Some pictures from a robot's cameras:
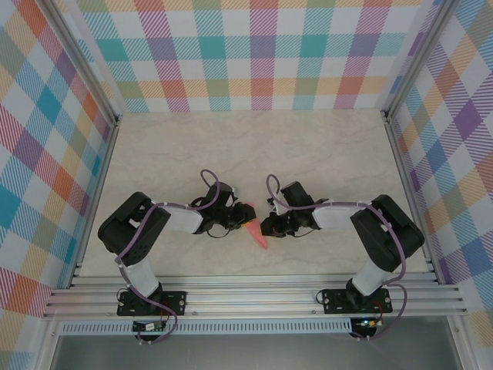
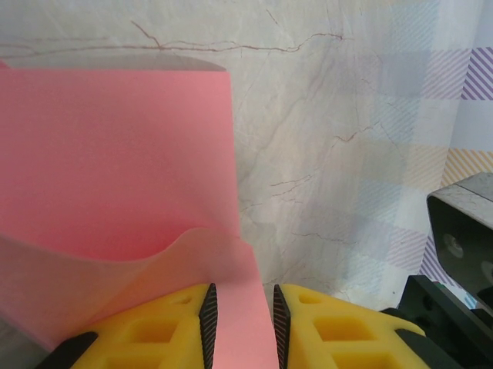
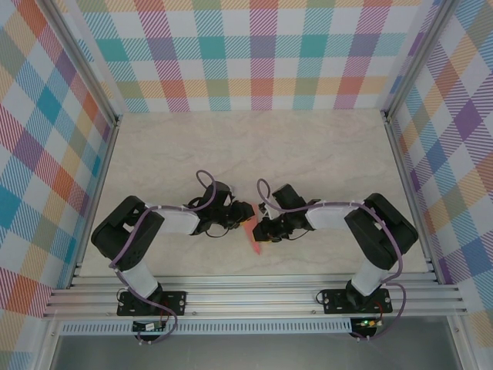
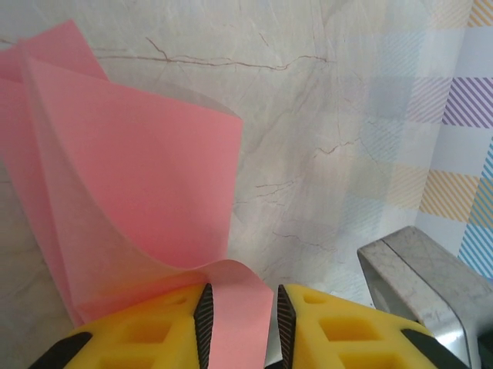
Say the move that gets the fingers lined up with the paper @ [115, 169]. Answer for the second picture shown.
Left: 28 millimeters, up: 46 millimeters.
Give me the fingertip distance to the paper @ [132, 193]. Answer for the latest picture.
47 millimeters.
